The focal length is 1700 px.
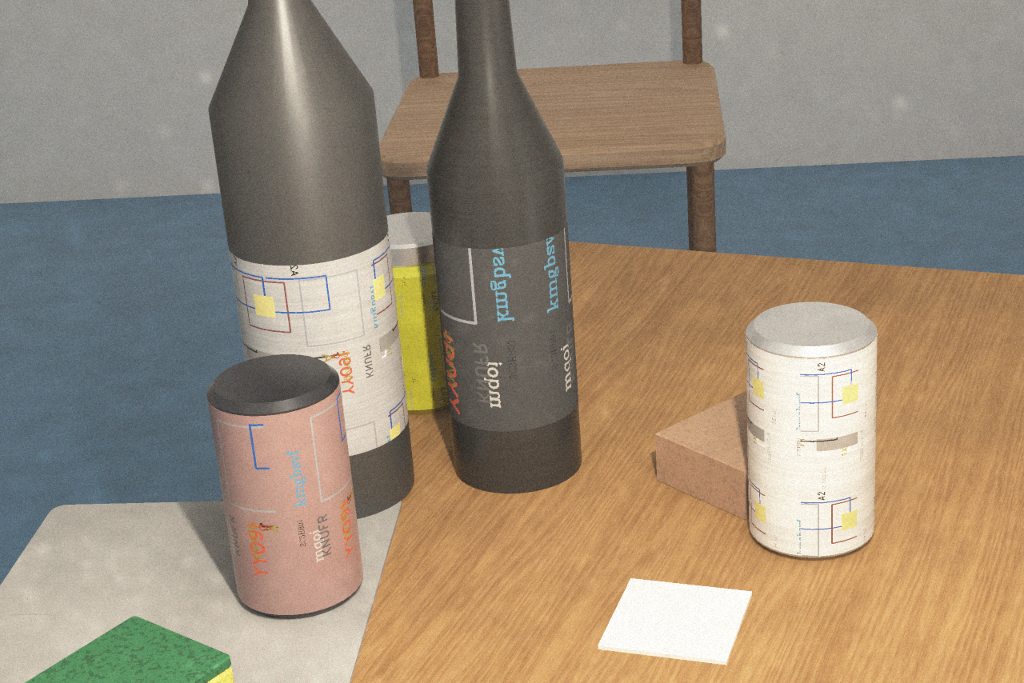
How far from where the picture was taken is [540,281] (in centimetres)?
93.2

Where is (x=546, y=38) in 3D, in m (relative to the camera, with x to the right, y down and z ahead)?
(0.069, -0.600, 3.368)

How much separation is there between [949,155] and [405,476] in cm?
264.4

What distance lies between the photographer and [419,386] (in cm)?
106.9

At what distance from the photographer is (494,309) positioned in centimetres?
93.2

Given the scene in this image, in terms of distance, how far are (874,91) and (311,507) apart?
2.715 m

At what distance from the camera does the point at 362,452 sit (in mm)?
945

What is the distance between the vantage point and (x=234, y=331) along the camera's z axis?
9.316ft

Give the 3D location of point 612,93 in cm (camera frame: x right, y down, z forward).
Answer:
(13.6, -33.6, 230.6)

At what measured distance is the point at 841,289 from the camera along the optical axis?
4.017ft

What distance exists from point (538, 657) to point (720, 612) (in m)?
0.095

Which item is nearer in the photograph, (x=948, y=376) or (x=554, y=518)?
(x=554, y=518)

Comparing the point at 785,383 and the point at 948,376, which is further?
the point at 948,376

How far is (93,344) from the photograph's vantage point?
2.832 metres

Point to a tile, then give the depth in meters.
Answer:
(677, 621), 0.840 meters

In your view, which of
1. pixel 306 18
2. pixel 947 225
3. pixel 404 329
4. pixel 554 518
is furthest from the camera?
pixel 947 225

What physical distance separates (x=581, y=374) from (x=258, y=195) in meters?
0.312

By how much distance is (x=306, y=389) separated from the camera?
0.829 meters
